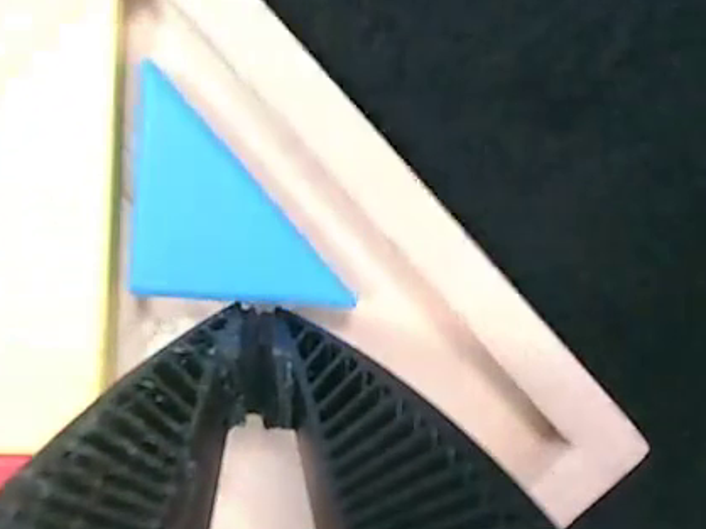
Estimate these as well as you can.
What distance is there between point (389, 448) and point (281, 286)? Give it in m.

0.032 m

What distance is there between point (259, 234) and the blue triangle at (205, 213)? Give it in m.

0.009 m

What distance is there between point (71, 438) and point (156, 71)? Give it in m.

0.053 m

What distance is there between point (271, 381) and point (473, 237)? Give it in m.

0.040 m

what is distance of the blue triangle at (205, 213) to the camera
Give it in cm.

11.6 cm

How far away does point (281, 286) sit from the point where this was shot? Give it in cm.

11.9 cm

